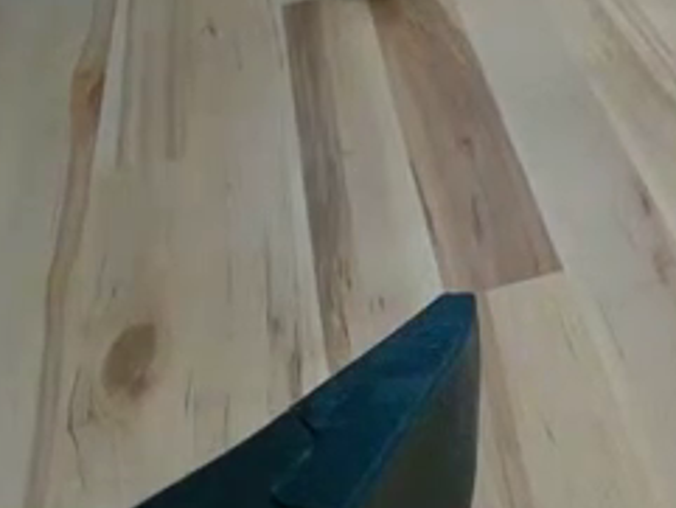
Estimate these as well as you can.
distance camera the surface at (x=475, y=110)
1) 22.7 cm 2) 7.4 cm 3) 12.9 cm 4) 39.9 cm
4

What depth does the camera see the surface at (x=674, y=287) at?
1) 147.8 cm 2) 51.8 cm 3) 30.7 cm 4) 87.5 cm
3

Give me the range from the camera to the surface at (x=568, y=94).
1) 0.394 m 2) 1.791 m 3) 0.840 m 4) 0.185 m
1

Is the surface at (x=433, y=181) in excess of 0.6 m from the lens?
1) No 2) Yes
1

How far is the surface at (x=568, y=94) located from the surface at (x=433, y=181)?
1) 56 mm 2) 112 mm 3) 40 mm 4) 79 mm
4

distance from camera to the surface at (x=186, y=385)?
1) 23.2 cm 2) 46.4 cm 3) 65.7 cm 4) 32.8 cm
4

